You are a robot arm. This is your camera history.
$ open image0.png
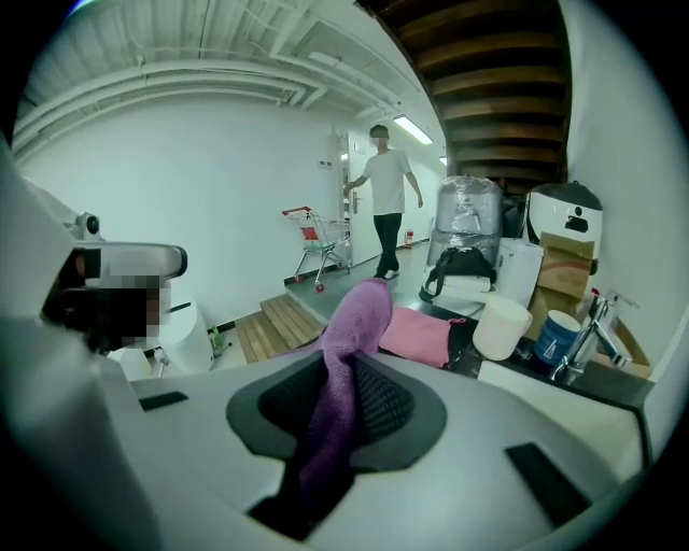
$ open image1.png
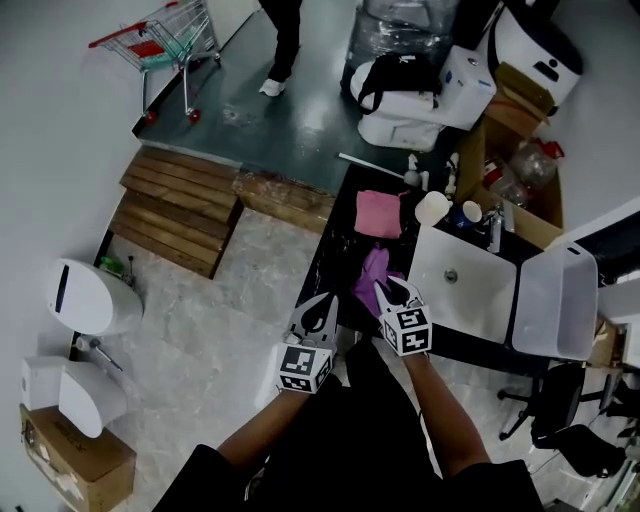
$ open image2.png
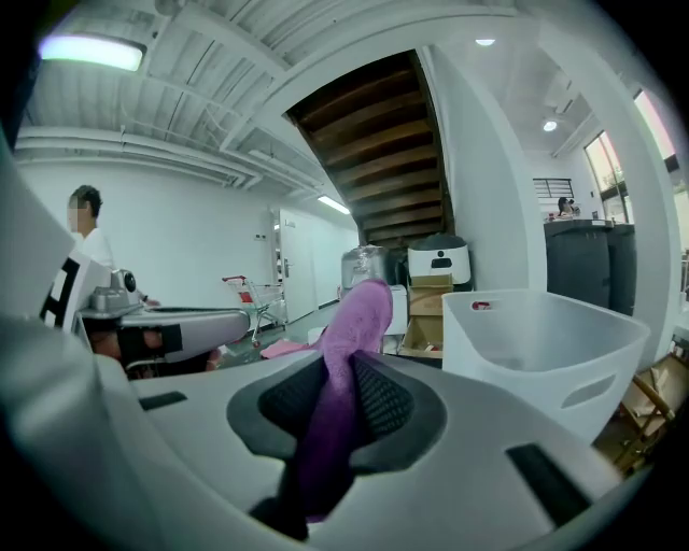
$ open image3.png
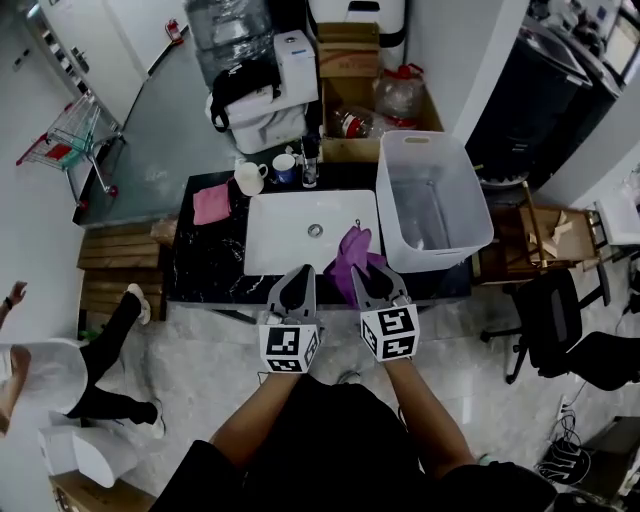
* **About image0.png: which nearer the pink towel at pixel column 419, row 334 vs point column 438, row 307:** The pink towel at pixel column 419, row 334.
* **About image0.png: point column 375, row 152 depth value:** 232 cm.
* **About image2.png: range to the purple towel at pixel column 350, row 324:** 11 cm.
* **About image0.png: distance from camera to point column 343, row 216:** 227 cm.
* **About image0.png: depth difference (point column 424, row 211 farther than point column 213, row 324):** 237 cm.
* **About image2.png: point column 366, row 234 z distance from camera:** 261 cm.
